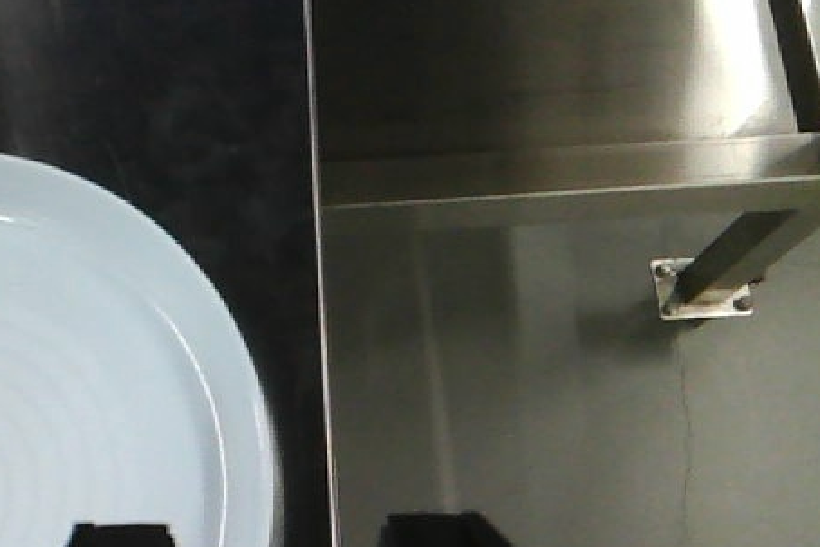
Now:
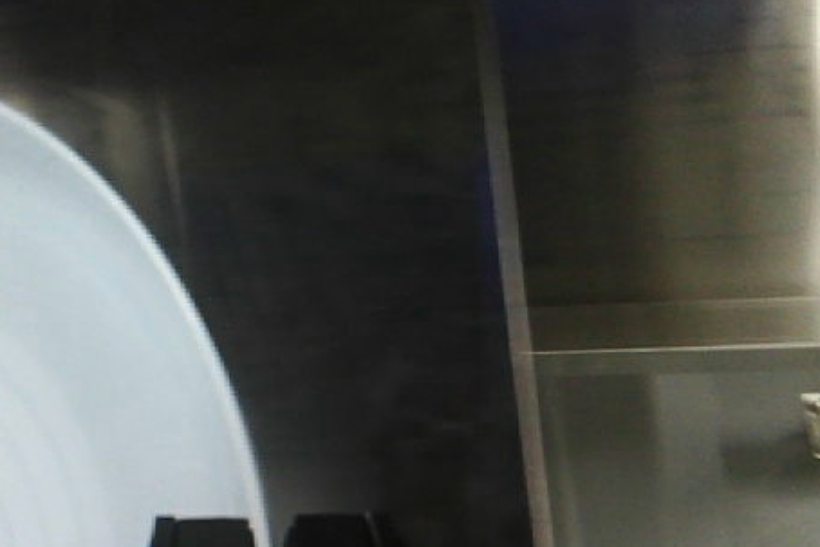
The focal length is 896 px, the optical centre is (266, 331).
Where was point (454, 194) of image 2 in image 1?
out of view
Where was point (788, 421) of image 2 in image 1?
[641, 291]
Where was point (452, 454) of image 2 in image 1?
[234, 175]
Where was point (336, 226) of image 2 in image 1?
out of view
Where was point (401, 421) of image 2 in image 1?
[184, 146]
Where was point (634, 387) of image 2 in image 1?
[500, 262]
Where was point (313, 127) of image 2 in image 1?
out of view
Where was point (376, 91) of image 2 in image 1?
out of view
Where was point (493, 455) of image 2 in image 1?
[275, 175]
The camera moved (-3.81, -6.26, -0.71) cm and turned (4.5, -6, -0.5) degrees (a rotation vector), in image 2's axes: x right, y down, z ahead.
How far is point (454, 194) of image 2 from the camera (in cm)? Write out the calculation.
Same point in image 1: out of view, so can't triangulate
Estimated depth ≈ 30.9 cm
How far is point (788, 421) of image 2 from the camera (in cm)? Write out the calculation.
Same point in image 1: (641, 291)
Lens distortion: small
With the camera's turn undone = (641, 291) rotated by (-4.5, 6, 0.5) degrees = (757, 365)
Disparity in y = 365 − 421 = -56 px
Pixels from centre = 365 − 331 = 34 px
Depth = (focal length × move down − pixels from centre × move ahead) ÷ disparity = (896 × (-6.26) − 34 × (-0.71)) ÷ (-56) = (-5608.96 − (-24.14)) ÷ (-56) = -5584.82 ÷ (-56) = 99.7 cm
